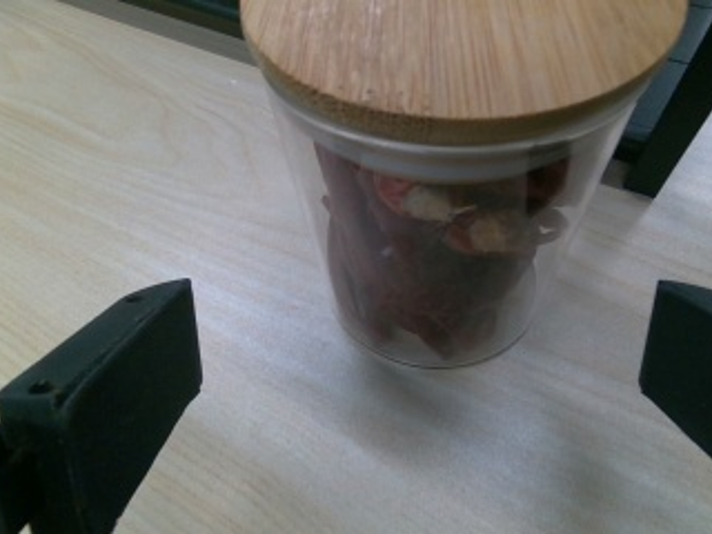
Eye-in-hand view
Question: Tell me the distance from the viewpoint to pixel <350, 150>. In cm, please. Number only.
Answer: 6.8

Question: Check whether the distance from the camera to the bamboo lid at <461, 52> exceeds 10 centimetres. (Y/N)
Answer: N

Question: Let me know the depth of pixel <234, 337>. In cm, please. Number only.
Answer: 13.9

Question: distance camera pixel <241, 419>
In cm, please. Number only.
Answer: 12.6

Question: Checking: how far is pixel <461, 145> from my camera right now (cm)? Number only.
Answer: 6.0

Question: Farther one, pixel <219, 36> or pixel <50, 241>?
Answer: pixel <219, 36>

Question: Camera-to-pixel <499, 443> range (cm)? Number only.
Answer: 11.6

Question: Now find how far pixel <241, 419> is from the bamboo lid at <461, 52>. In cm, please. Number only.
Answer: 10.2

